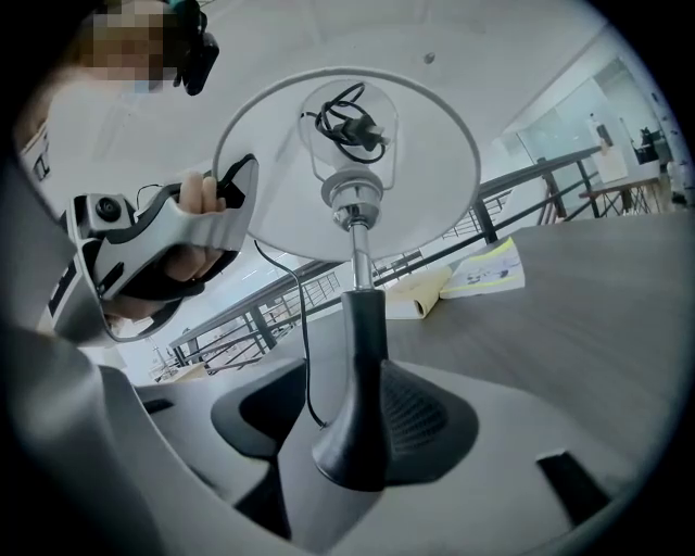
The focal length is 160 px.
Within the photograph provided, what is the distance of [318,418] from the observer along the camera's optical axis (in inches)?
7.16

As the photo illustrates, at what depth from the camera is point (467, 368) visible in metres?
0.16

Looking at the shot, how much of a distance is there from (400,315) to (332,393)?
230 mm

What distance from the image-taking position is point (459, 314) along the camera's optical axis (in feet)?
0.90

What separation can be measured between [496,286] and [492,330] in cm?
13.4

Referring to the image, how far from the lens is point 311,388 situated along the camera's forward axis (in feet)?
0.86

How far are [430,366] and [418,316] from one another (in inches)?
5.91

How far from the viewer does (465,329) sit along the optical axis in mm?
227

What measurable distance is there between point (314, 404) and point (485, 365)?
244 millimetres

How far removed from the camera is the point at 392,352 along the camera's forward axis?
0.27m

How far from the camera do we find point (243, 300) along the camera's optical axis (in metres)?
0.93

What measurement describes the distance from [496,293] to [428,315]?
0.490 feet

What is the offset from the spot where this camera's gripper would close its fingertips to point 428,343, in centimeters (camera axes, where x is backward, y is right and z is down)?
(-13.9, 13.9, 5.8)

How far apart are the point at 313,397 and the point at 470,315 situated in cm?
30.8

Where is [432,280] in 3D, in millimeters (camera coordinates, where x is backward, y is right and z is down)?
(-414, 226, 10)

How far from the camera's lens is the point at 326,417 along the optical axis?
7.09 inches

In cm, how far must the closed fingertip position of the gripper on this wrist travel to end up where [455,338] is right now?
21.3

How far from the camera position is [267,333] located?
93.0 centimetres

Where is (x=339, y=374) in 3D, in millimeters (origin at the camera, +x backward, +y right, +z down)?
(-273, -17, 177)

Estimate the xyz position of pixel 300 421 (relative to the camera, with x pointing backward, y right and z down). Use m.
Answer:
(-0.185, -0.070, 0.208)
